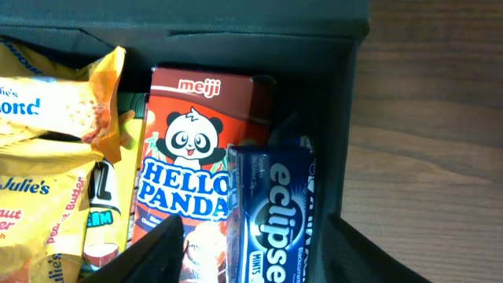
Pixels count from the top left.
- Does the direction the gripper faces take it within 30 millimeters of the blue Eclipse gum pack located at (269,223)?
- Yes.
- Which would be closer to the fingertips, the Hello Panda box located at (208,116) or the yellow snack pack located at (45,166)?
- The Hello Panda box.
- Still short of the blue Eclipse gum pack located at (269,223) after the jaws advance 8 millimeters straight ahead?
- Yes.
